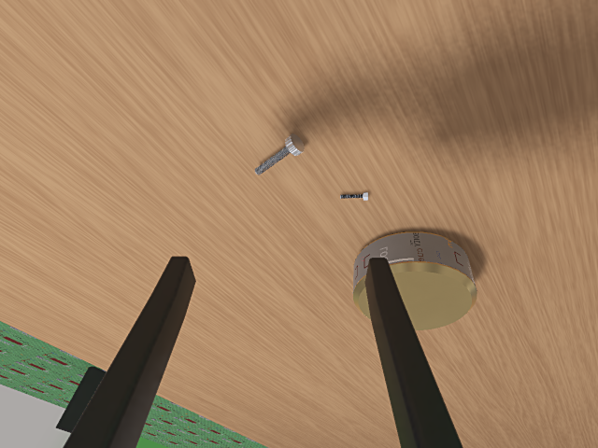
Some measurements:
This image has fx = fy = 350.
the point at [306, 385] camera distance	48.4 cm
the bolt located at [291, 147] camera distance	19.6 cm
the point at [410, 168] camera distance	21.0 cm
the can located at [421, 277] camera distance	22.7 cm
the point at [555, 427] camera distance	47.7 cm
the point at [243, 346] camera distance	42.1 cm
lens-to-point at [423, 323] distance	26.6 cm
